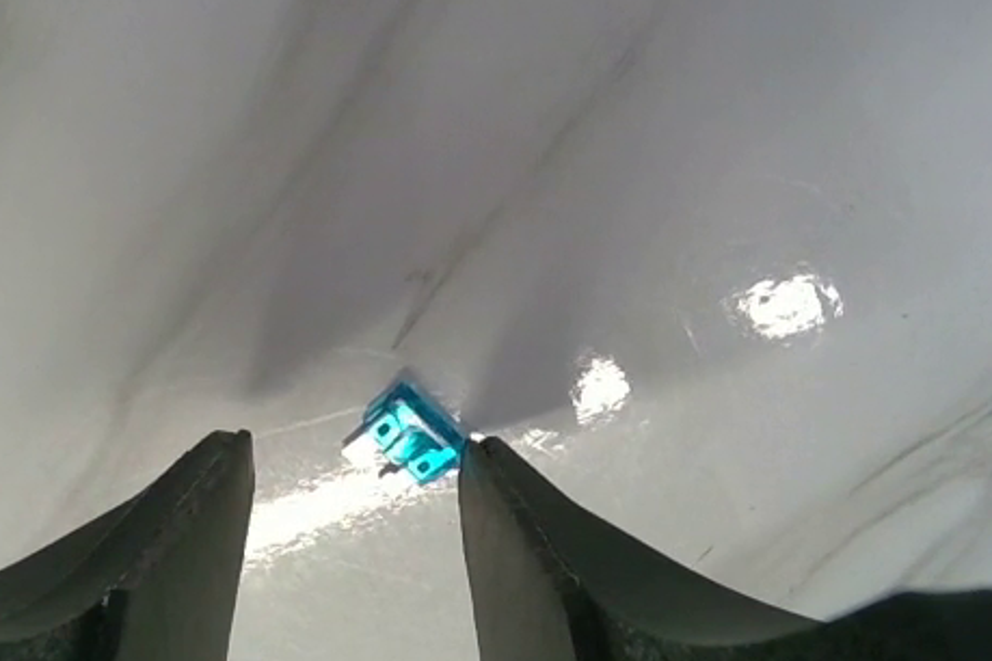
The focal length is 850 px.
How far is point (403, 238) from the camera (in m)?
0.144
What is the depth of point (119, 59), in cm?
13.6
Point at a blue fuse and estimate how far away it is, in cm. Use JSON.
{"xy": [405, 422], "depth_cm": 15.5}
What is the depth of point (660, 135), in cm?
13.3
